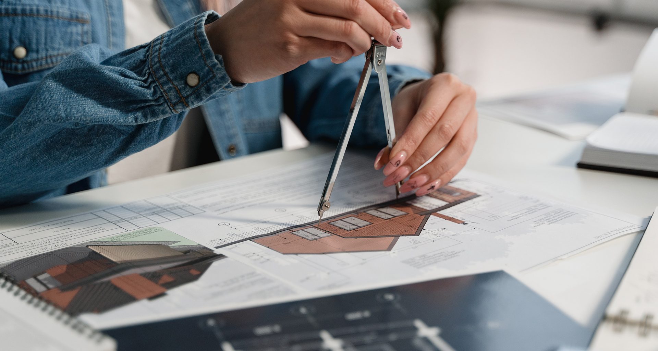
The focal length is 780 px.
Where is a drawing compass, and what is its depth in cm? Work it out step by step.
Location: (381, 70)
Edge pixels: (319, 223), (385, 45)
Span in the image = sqrt((385 - 319)^2 + (223 - 45)^2) = 190 px
Actual span: about 15.4 cm
Depth = focal length * actual span / span in the image = 780 * 15.4 / 190 = 63.2 cm
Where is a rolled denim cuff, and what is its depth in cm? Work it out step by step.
Location: (188, 65)
Edge pixels: (181, 23), (195, 106)
Span in the image = sqrt((195 - 181)^2 + (106 - 23)^2) = 84 px
Actual span: about 6.6 cm
Depth = focal length * actual span / span in the image = 780 * 6.6 / 84 = 61.3 cm
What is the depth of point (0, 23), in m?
0.731
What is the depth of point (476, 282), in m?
0.527
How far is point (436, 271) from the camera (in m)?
0.539
